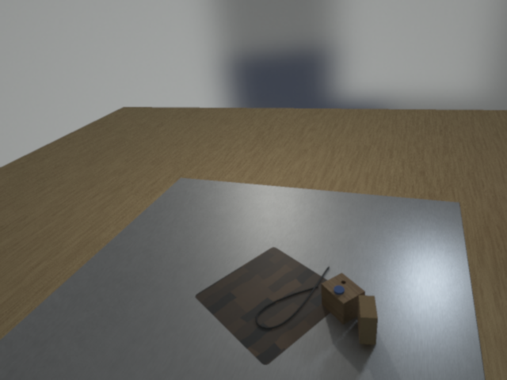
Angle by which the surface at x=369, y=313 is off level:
2 deg
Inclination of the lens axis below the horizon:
29 deg
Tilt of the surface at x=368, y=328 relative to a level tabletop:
90 deg
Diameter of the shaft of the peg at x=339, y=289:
26 millimetres
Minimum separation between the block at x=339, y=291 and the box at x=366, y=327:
10 millimetres
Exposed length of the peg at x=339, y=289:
7 millimetres
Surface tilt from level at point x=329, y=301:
90 deg
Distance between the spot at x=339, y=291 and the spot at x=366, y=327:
106 millimetres
